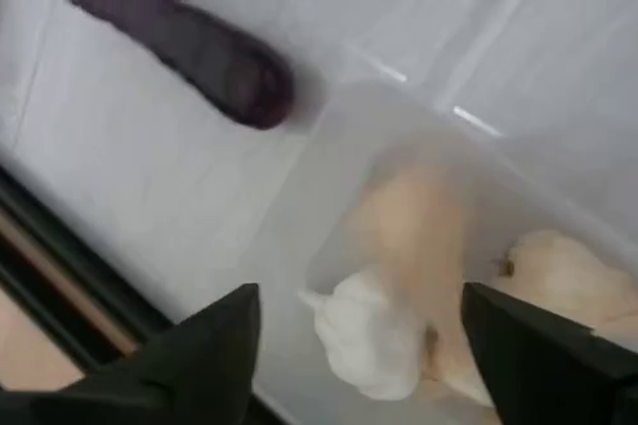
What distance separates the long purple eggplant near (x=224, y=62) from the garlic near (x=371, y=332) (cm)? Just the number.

13

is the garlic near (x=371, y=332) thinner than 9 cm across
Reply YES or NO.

YES

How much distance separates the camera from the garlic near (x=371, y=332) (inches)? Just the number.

6

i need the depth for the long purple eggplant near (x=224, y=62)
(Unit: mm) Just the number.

178

